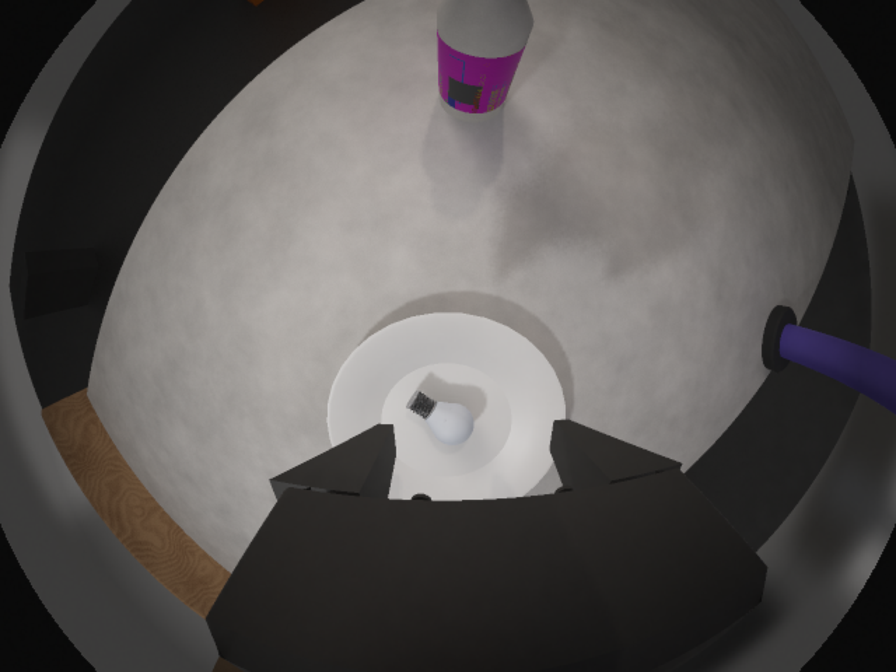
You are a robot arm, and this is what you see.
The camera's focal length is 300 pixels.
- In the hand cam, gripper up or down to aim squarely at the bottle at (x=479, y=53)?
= up
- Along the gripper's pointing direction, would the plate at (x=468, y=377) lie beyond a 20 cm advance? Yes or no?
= no
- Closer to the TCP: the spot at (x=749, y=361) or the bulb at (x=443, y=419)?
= bulb at (x=443, y=419)
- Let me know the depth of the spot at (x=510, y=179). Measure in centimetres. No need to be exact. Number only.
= 21
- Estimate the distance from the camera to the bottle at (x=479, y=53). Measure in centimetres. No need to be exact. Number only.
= 11
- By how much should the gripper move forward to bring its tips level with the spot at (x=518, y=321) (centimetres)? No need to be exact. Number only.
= 12
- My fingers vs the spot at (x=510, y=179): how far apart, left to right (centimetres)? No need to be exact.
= 4 to the right
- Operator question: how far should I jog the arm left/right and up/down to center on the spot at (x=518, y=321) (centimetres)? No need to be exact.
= 4 to the right, then 3 up
